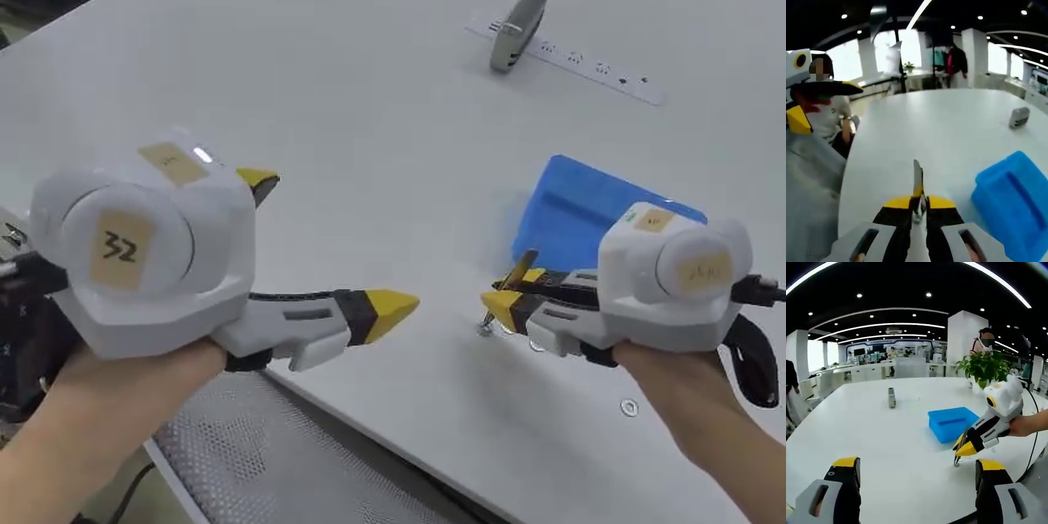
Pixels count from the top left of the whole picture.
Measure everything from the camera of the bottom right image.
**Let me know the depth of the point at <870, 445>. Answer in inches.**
Looks like 12.0 inches.

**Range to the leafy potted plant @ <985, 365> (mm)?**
Roughly 610 millimeters from the viewpoint.

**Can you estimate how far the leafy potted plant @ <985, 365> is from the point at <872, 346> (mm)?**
5433 millimeters or so.

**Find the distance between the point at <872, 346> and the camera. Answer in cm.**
It's 494.9 centimeters away.

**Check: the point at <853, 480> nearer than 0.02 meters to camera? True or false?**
false

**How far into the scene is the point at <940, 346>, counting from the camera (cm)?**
522.7 centimeters, roughly.

